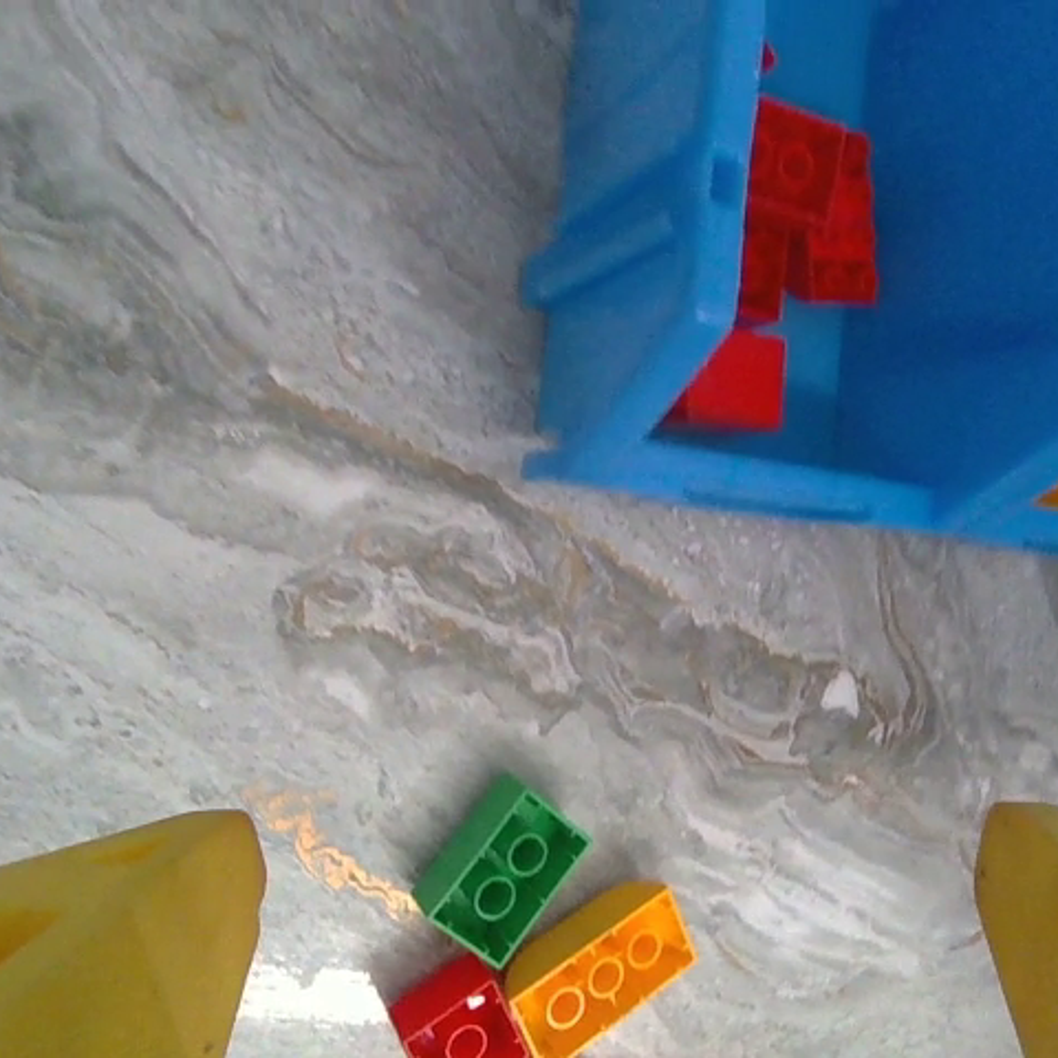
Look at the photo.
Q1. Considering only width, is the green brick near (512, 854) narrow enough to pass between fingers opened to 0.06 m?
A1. yes

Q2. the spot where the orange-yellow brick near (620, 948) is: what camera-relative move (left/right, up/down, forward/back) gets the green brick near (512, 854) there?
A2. right by 0.035 m, down by 0.037 m, forward by 0.012 m

